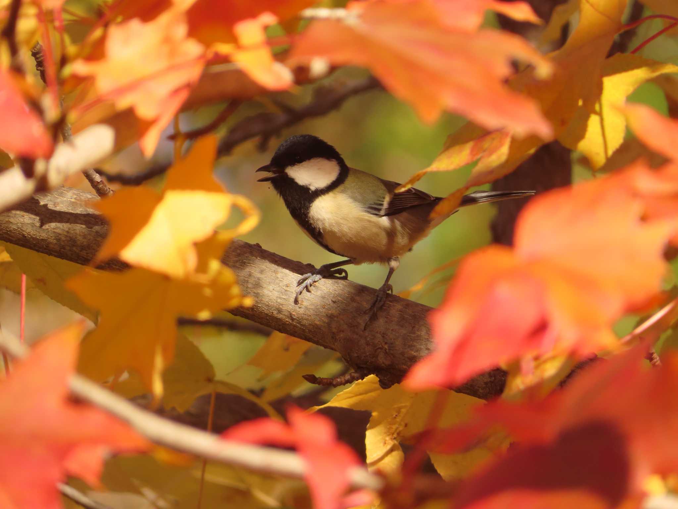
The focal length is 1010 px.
Q: Looking at the picture, what's the actual width of the blurred orange leaf seen at (145,317) (millimetres)? Format: JSON
A: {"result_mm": 70}
Q: Find the real distance, not the image one, between the blurred orange leaf seen at (145,317) and the yellow maple leaf seen at (410,423). Give it in millimetres. Format: JSON
A: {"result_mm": 169}
Q: The blurred orange leaf seen at (145,317) and the yellow maple leaf seen at (410,423): which one is nearer to the camera? Format: JSON
A: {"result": "blurred orange leaf"}
